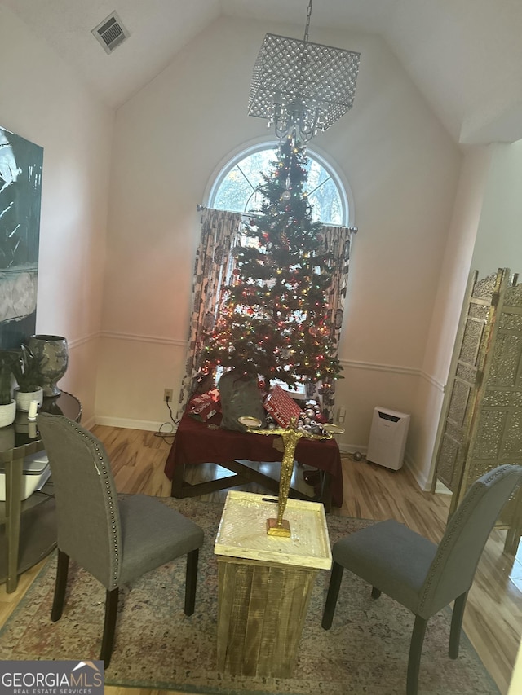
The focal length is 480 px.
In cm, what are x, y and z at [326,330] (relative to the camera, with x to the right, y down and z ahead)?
(55, -14, 398)

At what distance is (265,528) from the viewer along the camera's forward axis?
6.68 feet

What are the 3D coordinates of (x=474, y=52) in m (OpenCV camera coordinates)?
(1.39, -1.93, 3.12)

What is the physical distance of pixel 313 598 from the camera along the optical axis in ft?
8.59

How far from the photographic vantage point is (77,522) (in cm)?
204

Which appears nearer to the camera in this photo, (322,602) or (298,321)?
(322,602)

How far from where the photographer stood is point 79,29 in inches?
115

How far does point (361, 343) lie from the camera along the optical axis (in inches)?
182

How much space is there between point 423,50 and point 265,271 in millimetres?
2100

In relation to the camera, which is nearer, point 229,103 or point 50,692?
point 50,692

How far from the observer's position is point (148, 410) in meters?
4.73

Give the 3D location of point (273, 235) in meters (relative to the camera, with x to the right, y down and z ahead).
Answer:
(0.10, -0.89, 3.78)

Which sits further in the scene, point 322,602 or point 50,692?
point 322,602

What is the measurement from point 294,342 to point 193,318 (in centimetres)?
114

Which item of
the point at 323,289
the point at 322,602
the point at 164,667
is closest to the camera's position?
the point at 164,667

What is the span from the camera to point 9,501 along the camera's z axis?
223cm

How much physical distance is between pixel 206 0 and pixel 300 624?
13.9ft

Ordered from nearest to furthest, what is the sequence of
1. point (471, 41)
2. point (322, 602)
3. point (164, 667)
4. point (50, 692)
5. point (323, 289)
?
point (50, 692), point (164, 667), point (322, 602), point (471, 41), point (323, 289)

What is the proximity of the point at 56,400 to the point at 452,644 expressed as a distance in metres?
2.46

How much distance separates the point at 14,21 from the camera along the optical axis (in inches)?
98.8

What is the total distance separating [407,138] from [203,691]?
4.35m

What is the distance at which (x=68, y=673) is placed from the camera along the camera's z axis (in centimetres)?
190

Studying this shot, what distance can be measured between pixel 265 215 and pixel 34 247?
170 centimetres
